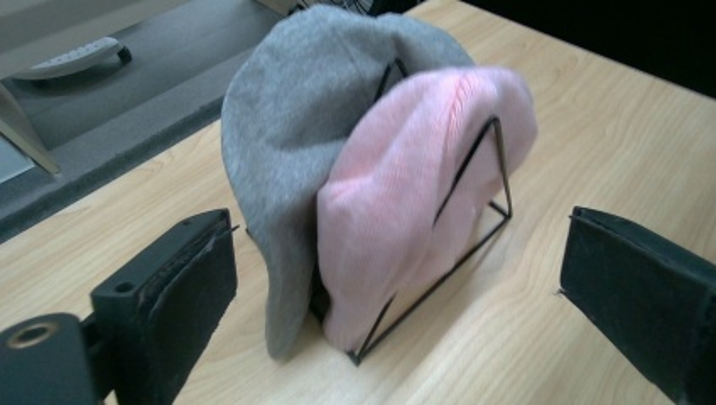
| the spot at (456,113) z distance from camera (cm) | 14.2 |
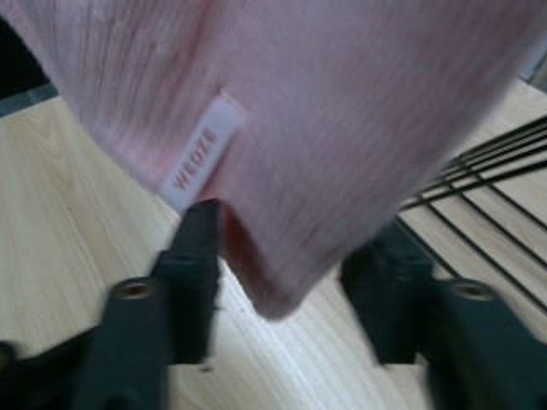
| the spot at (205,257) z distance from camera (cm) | 7.8 |
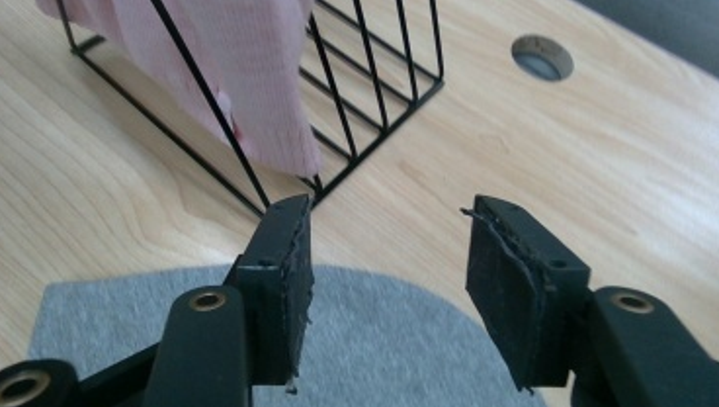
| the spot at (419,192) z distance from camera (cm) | 25.6 |
